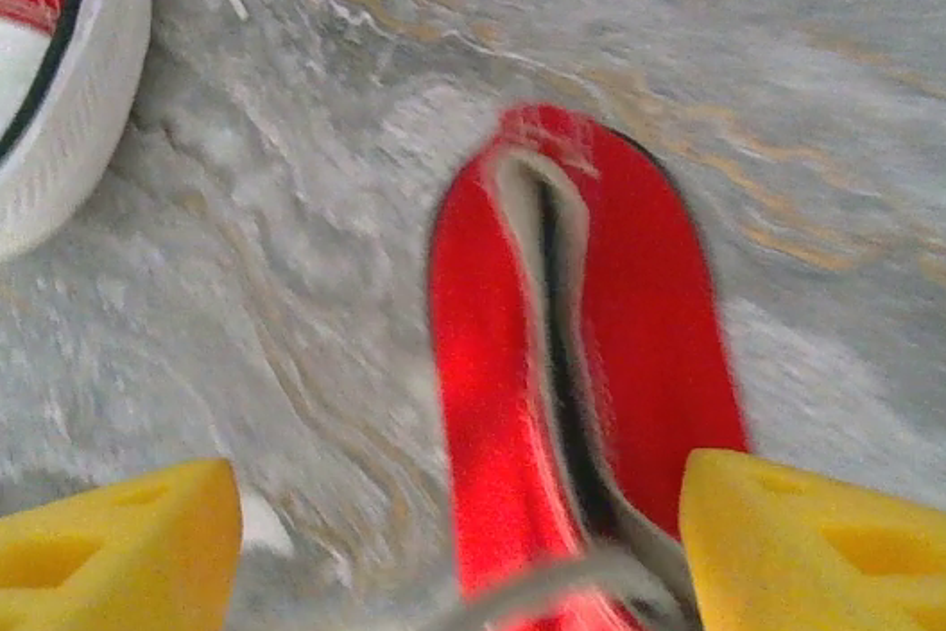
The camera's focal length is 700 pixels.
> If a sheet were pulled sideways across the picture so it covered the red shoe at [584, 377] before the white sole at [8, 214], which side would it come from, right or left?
right
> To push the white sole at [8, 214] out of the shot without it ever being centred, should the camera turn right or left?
right
